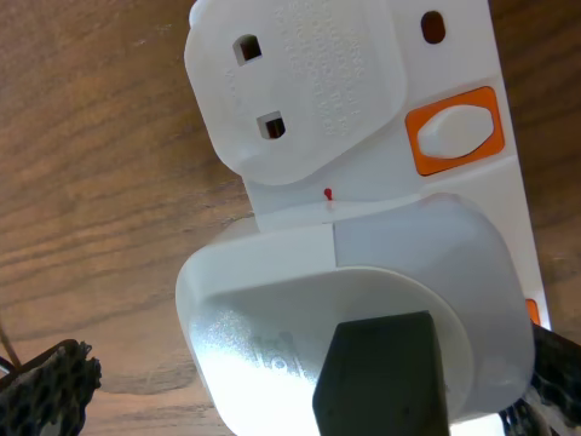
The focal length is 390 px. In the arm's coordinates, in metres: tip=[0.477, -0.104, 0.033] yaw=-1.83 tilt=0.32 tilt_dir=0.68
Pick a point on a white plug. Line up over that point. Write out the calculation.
White plug: pixel (295, 72)
Going straight down, the gripper lands at: (269, 360)
Offset right in the image ~ 0.003 m
Offset up in the image ~ 0.068 m
Image right, in the arm's axes = (cos(yaw), sin(yaw)) = (cos(-1.83), sin(-1.83)) = (-0.256, -0.967)
Image up, in the arm's axes = (-sin(yaw), cos(yaw)) = (0.967, -0.256)
Move = offset right * image right + offset up * image up = 0.003 * (-0.256, -0.967) + 0.068 * (0.967, -0.256) = (0.065, -0.020) m
Target = tip + move = (0.477, -0.104) + (0.065, -0.020) = (0.542, -0.124) m
Length of the move = sqrt(0.065**2 + (-0.020)**2) = 0.068 m
Lined up already (within 0.02 m)? 0.068 >= 0.02, so no
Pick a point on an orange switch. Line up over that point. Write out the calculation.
Orange switch: pixel (444, 115)
Going straight down, the gripper lands at: (269, 360)
Offset right in the image ~ 0.036 m
Offset up in the image ~ 0.058 m
Image right, in the arm's axes = (cos(yaw), sin(yaw)) = (cos(-1.83), sin(-1.83)) = (-0.256, -0.967)
Image up, in the arm's axes = (-sin(yaw), cos(yaw)) = (0.967, -0.256)
Move = offset right * image right + offset up * image up = 0.036 * (-0.256, -0.967) + 0.058 * (0.967, -0.256) = (0.047, -0.050) m
Target = tip + move = (0.477, -0.104) + (0.047, -0.050) = (0.524, -0.154) m
Length of the move = sqrt(0.047**2 + (-0.050)**2) = 0.069 m
Lined up already (within 0.02 m)? 0.069 >= 0.02, so no
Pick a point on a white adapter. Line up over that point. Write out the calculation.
White adapter: pixel (350, 86)
Going straight down, the gripper lands at: (269, 360)
Offset right in the image ~ 0.015 m
Offset up in the image ~ 0.064 m
Image right, in the arm's axes = (cos(yaw), sin(yaw)) = (cos(-1.83), sin(-1.83)) = (-0.256, -0.967)
Image up, in the arm's axes = (-sin(yaw), cos(yaw)) = (0.967, -0.256)
Move = offset right * image right + offset up * image up = 0.015 * (-0.256, -0.967) + 0.064 * (0.967, -0.256) = (0.058, -0.031) m
Target = tip + move = (0.477, -0.104) + (0.058, -0.031) = (0.535, -0.135) m
Length of the move = sqrt(0.058**2 + (-0.031)**2) = 0.066 m
Lined up already (within 0.02 m)? 0.066 >= 0.02, so no
